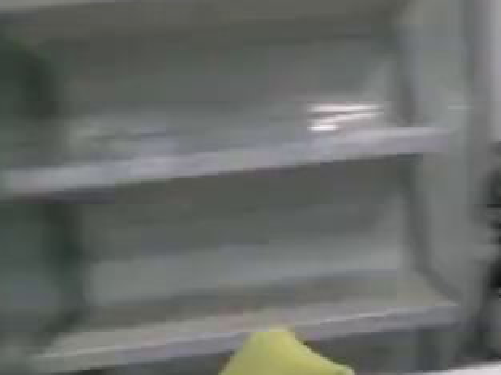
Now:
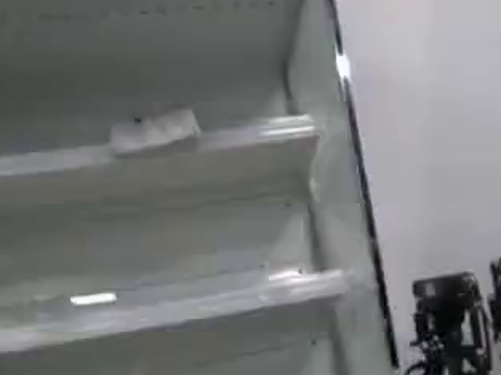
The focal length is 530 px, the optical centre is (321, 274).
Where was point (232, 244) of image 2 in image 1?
[316, 86]
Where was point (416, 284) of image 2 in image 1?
out of view
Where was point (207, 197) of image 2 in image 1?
[292, 33]
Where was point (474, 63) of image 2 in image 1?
out of view
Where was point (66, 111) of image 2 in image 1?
out of view
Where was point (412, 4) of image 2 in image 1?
out of view
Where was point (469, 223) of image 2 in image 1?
out of view
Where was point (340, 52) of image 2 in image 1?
out of view
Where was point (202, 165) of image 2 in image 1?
out of view
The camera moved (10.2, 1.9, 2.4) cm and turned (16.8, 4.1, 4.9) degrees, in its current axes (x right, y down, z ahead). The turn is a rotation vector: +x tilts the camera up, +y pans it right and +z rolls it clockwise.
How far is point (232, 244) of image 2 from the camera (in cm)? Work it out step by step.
Same point in image 1: (316, 86)
Lens distortion: small
Without the rotation = (316, 86) rotated by (-16.8, -4.1, -4.9) degrees = (270, 251)
Disparity in x = 270 - 232 = 38 px
Pixels from centre = 270 - 321 = -51 px
Depth = (focal length * move right - pixels from centre * move ahead) / disparity = (530 * 10.2 - (-51) * 2.4) / 38 = (5406 - (-122.4)) / 38 = 5528.4 / 38 = 145.5 cm
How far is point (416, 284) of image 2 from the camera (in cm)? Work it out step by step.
Same point in image 1: out of view, so can't triangulate
Estimated depth ≈ 138.1 cm
